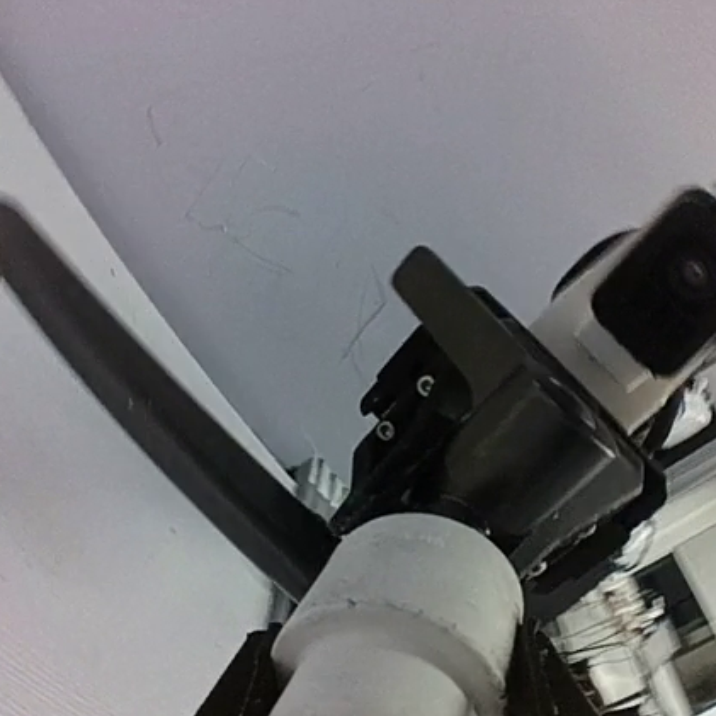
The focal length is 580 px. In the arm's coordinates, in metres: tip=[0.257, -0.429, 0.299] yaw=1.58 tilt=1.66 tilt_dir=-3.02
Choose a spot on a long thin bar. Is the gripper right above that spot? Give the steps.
Long thin bar: at (128, 388)
Going straight down, the gripper lands at: (404, 653)
Offset right in the image ≈ -0.067 m
Offset up in the image ≈ 0.073 m
Image right, in the arm's axes = (cos(yaw), sin(yaw)) = (cos(1.58), sin(1.58)) = (-0.009, 1.000)
Image up, in the arm's axes = (-sin(yaw), cos(yaw)) = (-1.000, -0.009)
Move = offset right × image right + offset up × image up = -0.067 × (-0.009, 1.000) + 0.073 × (-1.000, -0.009) = (-0.072, -0.068) m
Goal = tip + move = (0.257, -0.429) + (-0.072, -0.068) = (0.185, -0.497) m
Distance to move = √((-0.072)² + (-0.068)²) = 0.099 m
Lined up (within 0.02 m)? 0.099 ≥ 0.02, so no
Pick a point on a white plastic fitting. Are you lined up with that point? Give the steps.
White plastic fitting: at (392, 635)
Going straight down, the gripper lands at: (404, 653)
Offset right in the image ≈ -0.013 m
Offset up in the image ≈ -0.010 m, after correcting for the viewing angle (in raw pixels, the point is above the landing spot)
Image right, in the arm's axes = (cos(yaw), sin(yaw)) = (cos(1.58), sin(1.58)) = (-0.009, 1.000)
Image up, in the arm's axes = (-sin(yaw), cos(yaw)) = (-1.000, -0.009)
Move = offset right × image right + offset up × image up = -0.013 × (-0.009, 1.000) + (-0.010) × (-1.000, -0.009) = (0.010, -0.013) m
Goal = tip + move = (0.257, -0.429) + (0.010, -0.013) = (0.267, -0.442) m
Distance to move = √(0.010² + (-0.013)²) = 0.016 m
Lined up (within 0.02 m)? 0.016 < 0.02, so yes
